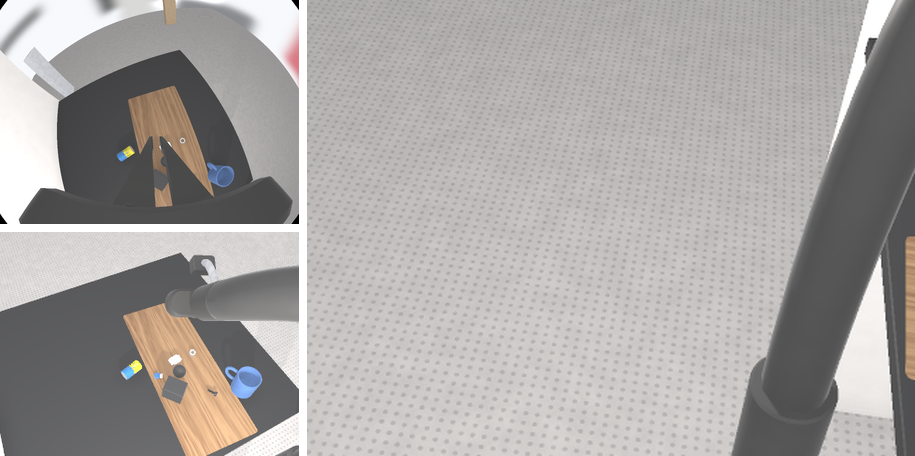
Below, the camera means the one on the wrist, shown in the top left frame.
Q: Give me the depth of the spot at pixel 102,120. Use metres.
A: About 0.478 m
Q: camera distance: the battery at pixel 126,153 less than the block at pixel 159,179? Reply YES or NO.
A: NO
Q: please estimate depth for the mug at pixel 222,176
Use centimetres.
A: About 31.0 cm
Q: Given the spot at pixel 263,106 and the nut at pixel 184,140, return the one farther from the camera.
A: The spot at pixel 263,106
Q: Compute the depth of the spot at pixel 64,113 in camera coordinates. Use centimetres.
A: About 53.9 cm
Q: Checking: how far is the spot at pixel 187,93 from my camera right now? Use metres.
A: About 0.469 m
